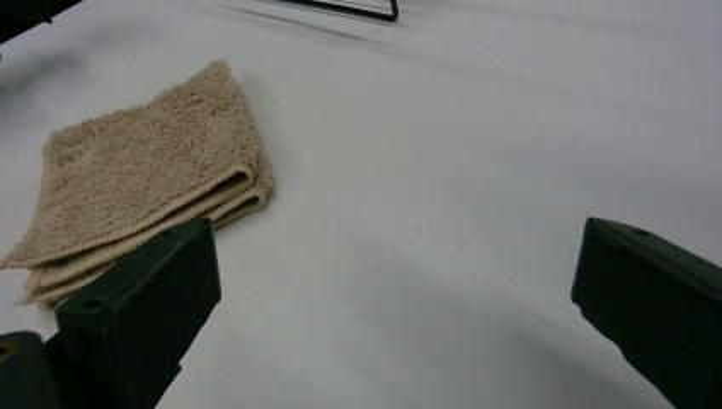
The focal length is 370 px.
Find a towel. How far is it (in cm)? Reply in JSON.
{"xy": [157, 166], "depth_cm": 20.3}
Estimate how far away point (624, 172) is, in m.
0.147
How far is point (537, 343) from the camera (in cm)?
11.9
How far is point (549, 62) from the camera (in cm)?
19.7
